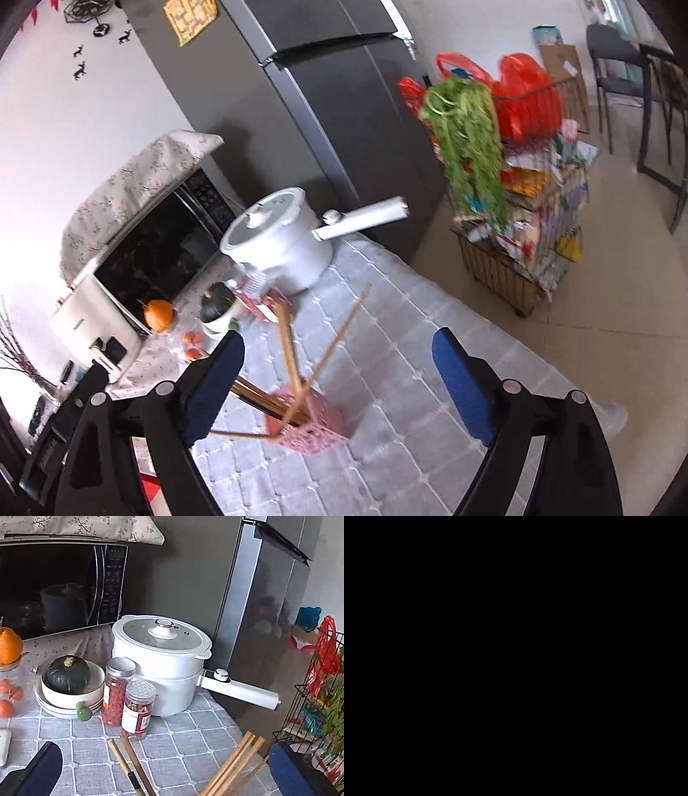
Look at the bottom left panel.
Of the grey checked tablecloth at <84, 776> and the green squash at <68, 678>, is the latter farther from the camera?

yes

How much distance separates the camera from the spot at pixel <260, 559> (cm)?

65.5 cm

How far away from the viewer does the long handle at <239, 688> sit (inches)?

23.4 in

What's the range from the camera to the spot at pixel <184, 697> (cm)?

59.0 cm

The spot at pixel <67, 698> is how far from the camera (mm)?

486 mm

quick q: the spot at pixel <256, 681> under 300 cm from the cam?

yes

